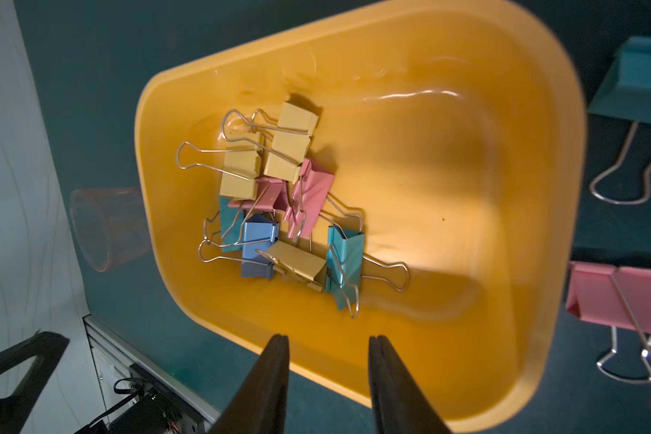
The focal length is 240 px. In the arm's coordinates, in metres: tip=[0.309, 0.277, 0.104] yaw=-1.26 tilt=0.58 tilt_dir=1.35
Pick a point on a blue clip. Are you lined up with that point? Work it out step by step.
Blue clip: at (261, 228)
Spot straight below the gripper: (385, 269)
Offset right in the picture: about -0.099 m
Offset up in the picture: about 0.018 m
Picture right, in the arm's axes = (cos(yaw), sin(yaw)) = (cos(-1.26), sin(-1.26)) = (0.306, -0.952)
Picture up, in the arm's axes = (-sin(yaw), cos(yaw)) = (0.952, 0.306)
Move = offset right * picture right + offset up * picture up = -0.099 * (0.306, -0.952) + 0.018 * (0.952, 0.306) = (-0.013, 0.100) m
New position = tip + move = (0.309, 0.277) + (-0.013, 0.100) = (0.296, 0.377) m
Distance to move = sqrt((-0.013)^2 + 0.100^2) = 0.101 m
Lined up (within 0.02 m)? 0.101 >= 0.02, so no
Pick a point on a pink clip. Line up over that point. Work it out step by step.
Pink clip: at (317, 178)
Spot straight below the gripper: (385, 269)
Offset right in the picture: about -0.046 m
Offset up in the picture: about 0.058 m
Picture right, in the arm's axes = (cos(yaw), sin(yaw)) = (cos(-1.26), sin(-1.26)) = (0.306, -0.952)
Picture up, in the arm's axes = (-sin(yaw), cos(yaw)) = (0.952, 0.306)
Move = offset right * picture right + offset up * picture up = -0.046 * (0.306, -0.952) + 0.058 * (0.952, 0.306) = (0.041, 0.062) m
New position = tip + move = (0.309, 0.277) + (0.041, 0.062) = (0.350, 0.339) m
Distance to move = sqrt(0.041^2 + 0.062^2) = 0.074 m
Lined up before moving (within 0.02 m)? 0.074 >= 0.02, so no
